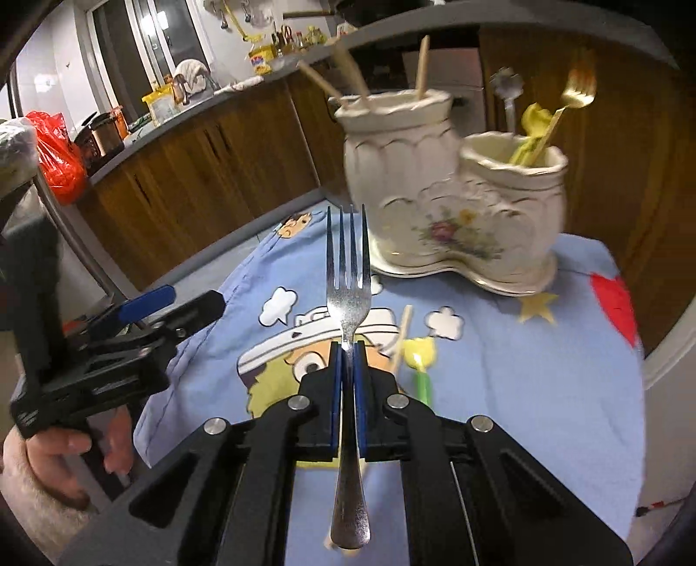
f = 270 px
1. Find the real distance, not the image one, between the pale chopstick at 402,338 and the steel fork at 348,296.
About 7.5 centimetres
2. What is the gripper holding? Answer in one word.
Fork
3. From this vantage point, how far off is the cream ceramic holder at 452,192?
About 15.9 centimetres
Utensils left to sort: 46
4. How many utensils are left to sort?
46 utensils
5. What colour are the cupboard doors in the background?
Brown
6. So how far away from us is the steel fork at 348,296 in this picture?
About 15.2 centimetres
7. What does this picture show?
A black gripper is at work over a cartoon-patterned cloth in a kitchen, with a floral ceramic utensil holder standing at the back.
